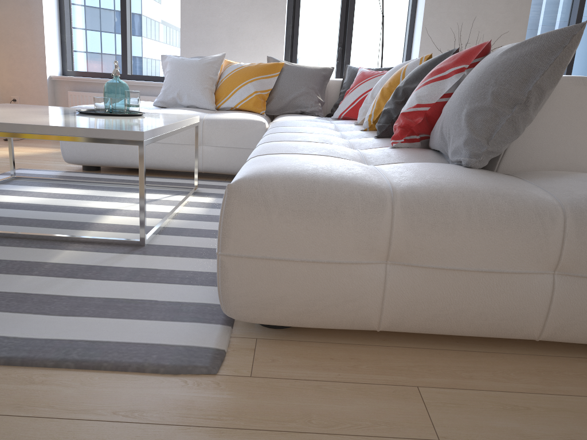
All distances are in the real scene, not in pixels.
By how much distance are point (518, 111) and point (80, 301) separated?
4.47ft

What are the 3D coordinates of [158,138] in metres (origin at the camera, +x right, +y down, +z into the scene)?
(-0.54, -0.33, 2.04)

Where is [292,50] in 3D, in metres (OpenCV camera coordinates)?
(-0.01, -1.77, 5.30)

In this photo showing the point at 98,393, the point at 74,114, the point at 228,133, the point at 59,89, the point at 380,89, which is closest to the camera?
the point at 98,393

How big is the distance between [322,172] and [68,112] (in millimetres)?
1778

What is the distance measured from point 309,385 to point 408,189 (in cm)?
52

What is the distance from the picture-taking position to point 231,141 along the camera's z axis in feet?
10.8

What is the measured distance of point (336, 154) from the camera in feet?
5.62

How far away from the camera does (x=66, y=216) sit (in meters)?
2.27

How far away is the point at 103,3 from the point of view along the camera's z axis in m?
5.24

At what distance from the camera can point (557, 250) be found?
1.22m

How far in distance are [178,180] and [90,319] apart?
6.59 feet

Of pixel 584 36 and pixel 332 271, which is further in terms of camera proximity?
pixel 584 36

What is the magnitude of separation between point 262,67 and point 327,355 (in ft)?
9.89

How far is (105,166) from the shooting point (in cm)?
339

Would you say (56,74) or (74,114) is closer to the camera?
(74,114)

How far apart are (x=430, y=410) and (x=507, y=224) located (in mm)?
469

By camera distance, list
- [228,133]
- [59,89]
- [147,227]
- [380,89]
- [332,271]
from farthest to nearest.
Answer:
[59,89]
[228,133]
[380,89]
[147,227]
[332,271]

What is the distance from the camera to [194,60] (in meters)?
3.90

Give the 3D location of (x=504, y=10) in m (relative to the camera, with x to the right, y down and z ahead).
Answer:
(1.99, -1.98, 4.80)

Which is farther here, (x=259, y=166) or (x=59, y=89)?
(x=59, y=89)

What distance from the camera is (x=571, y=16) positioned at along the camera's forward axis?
17.1ft

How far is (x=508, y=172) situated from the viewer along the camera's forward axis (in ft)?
5.53
